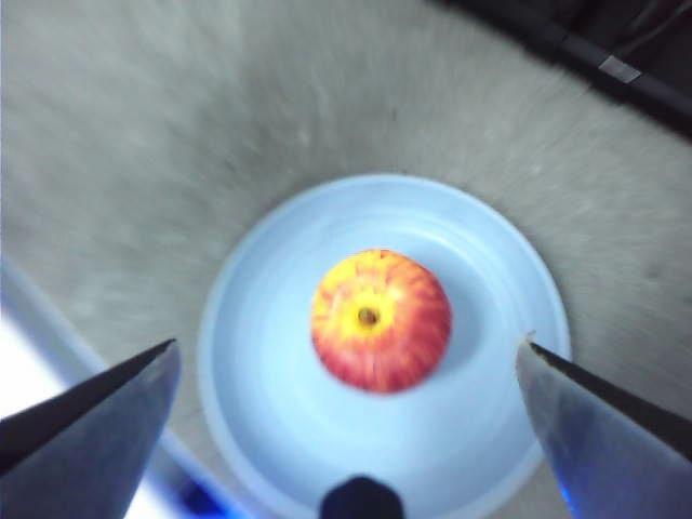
Along the direction of approach, how far does the apple lie ahead of the tips (mm)? Approximately 75 mm.
Please report the left/right offset of the apple from the gripper. (in mm) 12 mm right.
